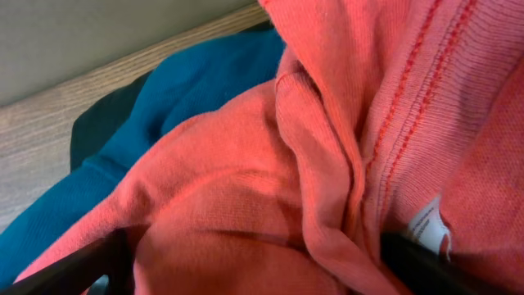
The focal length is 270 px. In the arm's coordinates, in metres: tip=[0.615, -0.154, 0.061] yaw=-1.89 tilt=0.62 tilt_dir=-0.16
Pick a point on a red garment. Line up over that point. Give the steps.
Red garment: pixel (257, 201)
Going straight down, the gripper lands at: (258, 244)
Offset right in the image ≈ 0.001 m
Offset up in the image ≈ 0.015 m
Image right, in the arm's axes = (cos(yaw), sin(yaw)) = (cos(-1.89), sin(-1.89)) = (-0.314, -0.949)
Image up, in the arm's axes = (-sin(yaw), cos(yaw)) = (0.949, -0.314)
Move = offset right * image right + offset up * image up = 0.001 * (-0.314, -0.949) + 0.015 * (0.949, -0.314) = (0.014, -0.006) m
New position = tip + move = (0.615, -0.154) + (0.014, -0.006) = (0.629, -0.160) m
Distance to move = sqrt(0.014^2 + (-0.006)^2) = 0.015 m
Lined up before moving (within 0.02 m)? 0.015 < 0.02, so yes
